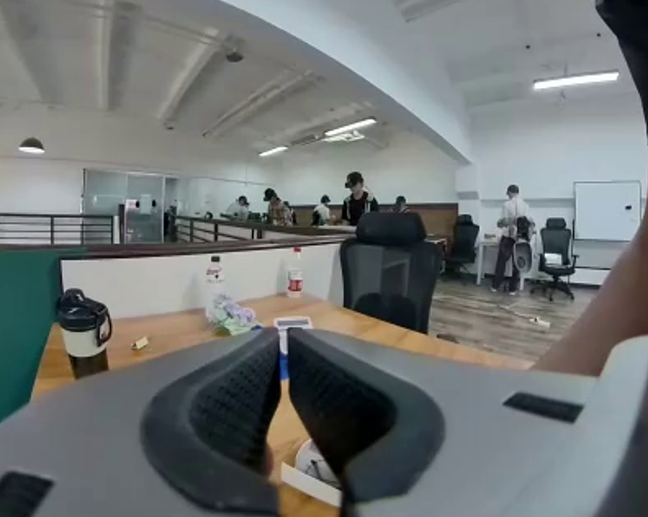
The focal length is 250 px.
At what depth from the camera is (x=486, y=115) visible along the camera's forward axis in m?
3.530

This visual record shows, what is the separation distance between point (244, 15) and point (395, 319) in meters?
1.673

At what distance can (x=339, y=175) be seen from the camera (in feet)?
16.659

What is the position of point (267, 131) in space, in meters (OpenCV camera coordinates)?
(-1.193, -2.790, 4.843)

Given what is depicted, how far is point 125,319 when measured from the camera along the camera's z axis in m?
0.650

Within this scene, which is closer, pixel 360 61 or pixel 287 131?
pixel 360 61

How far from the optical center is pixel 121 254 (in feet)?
2.055

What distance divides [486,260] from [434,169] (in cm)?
188.6

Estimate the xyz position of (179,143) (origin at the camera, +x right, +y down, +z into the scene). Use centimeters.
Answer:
(-317.0, -249.4, 441.7)

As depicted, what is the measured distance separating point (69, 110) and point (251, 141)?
13.033ft

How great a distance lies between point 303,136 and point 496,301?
4.492m

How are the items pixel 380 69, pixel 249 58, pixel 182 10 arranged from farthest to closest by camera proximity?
pixel 249 58, pixel 380 69, pixel 182 10

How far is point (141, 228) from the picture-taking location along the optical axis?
438.1 cm

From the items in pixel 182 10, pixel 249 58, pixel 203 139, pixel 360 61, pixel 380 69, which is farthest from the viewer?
pixel 203 139

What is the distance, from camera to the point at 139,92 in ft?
9.683

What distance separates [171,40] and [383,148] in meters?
4.217

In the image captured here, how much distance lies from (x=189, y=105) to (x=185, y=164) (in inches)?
54.88

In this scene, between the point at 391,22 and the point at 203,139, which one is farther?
the point at 203,139

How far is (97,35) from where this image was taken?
1452 mm

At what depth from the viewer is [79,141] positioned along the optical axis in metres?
2.944

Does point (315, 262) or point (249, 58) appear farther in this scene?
point (249, 58)

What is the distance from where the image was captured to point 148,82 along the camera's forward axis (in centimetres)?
276.0

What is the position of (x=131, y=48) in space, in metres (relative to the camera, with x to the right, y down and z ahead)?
(-2.559, -2.813, 1.930)
